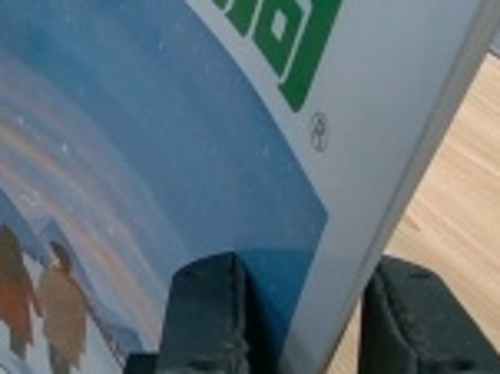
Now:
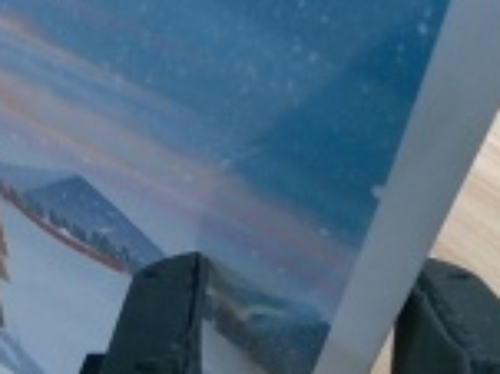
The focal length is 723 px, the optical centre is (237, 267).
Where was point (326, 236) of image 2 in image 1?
moved
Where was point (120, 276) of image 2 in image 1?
out of view
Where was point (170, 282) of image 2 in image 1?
on the gripper
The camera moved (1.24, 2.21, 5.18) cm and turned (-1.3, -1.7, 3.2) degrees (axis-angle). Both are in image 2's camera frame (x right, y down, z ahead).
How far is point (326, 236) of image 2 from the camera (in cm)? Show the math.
Match in image 1: it moved, so can't triangulate
Estimated depth ≈ 10.2 cm
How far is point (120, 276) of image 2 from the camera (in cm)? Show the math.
Match in image 1: out of view, so can't triangulate
Estimated depth ≈ 12.6 cm
